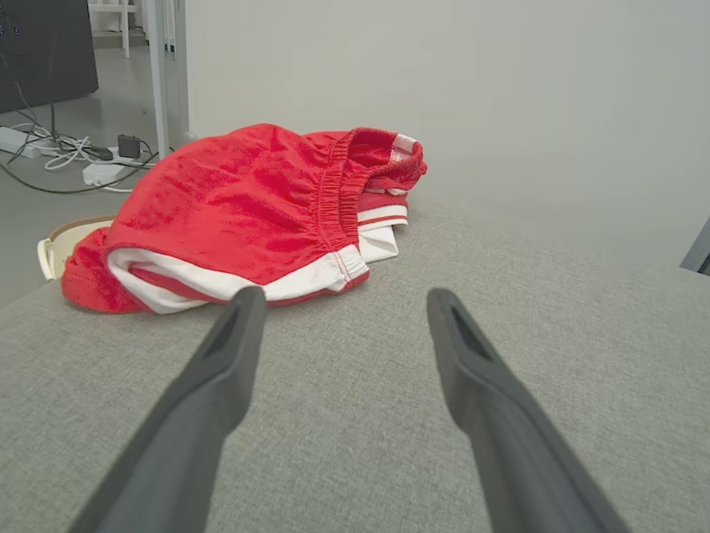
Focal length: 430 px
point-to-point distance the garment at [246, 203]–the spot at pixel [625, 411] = 282 mm.
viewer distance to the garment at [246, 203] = 327 mm.
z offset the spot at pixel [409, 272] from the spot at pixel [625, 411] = 97 mm.
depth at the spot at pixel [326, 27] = 747 mm.
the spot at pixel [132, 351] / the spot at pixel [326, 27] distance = 693 mm.
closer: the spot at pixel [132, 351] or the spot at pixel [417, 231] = The spot at pixel [132, 351].
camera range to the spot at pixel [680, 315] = 321 mm.
